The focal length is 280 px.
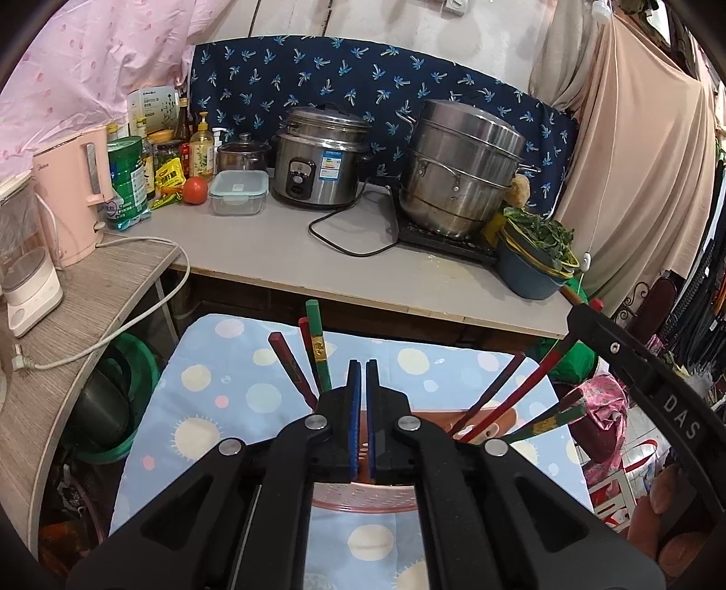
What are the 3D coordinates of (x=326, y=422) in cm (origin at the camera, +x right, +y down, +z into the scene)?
(-1.1, 3.9, 7.7)

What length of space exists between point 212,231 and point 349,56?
68.9 centimetres

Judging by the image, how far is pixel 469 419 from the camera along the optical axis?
0.214m

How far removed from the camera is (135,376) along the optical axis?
456 mm

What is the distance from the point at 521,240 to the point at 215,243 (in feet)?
2.239

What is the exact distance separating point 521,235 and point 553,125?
0.590 m

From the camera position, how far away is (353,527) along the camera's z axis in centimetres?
22.9

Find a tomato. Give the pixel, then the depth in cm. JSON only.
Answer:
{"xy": [195, 191], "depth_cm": 59.5}

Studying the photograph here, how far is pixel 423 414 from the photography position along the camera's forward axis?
0.218 meters

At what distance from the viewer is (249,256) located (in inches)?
19.96

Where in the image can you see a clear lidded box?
(238, 193)

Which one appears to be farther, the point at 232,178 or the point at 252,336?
the point at 232,178

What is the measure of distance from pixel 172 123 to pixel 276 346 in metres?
1.039

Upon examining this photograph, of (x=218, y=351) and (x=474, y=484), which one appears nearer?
(x=474, y=484)

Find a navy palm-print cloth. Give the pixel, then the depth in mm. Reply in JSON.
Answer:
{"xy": [345, 77], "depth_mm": 695}

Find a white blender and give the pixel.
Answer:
(27,272)

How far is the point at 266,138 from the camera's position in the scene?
2.815 feet

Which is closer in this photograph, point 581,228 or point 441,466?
point 441,466

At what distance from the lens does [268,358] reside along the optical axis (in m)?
0.392

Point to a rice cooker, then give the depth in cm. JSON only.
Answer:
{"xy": [318, 159], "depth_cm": 61.4}

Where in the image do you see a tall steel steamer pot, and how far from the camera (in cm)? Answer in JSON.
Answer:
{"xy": [458, 173], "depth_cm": 54.5}

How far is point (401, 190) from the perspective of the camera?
0.692 m

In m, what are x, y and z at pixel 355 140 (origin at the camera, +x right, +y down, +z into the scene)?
(-0.023, -0.391, 0.636)
